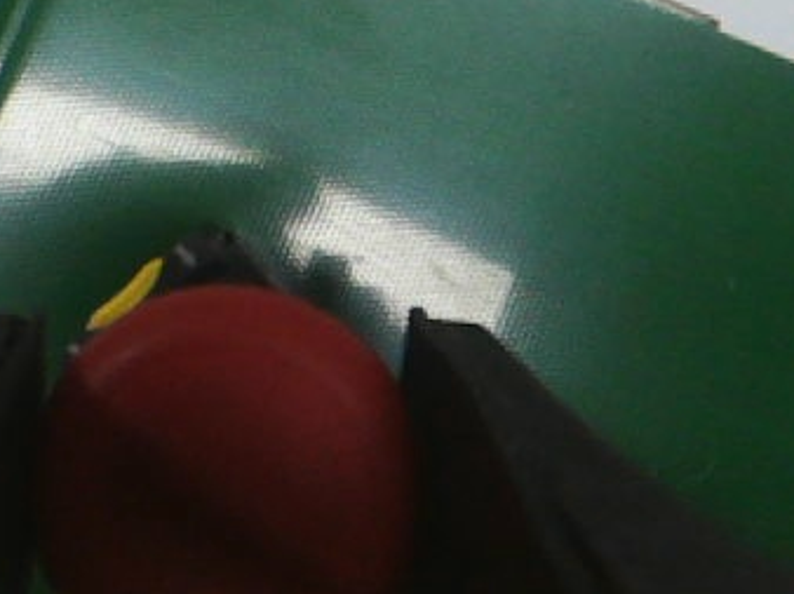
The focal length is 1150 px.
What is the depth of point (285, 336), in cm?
11.2
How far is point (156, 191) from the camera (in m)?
0.180
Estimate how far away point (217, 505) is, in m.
0.109
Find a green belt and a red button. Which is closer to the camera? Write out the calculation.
Green belt: at (581, 207), depth ≈ 18.0 cm
Red button: at (226, 503), depth ≈ 10.9 cm
Compare the depths: 10.9 < 18.0
Answer: red button
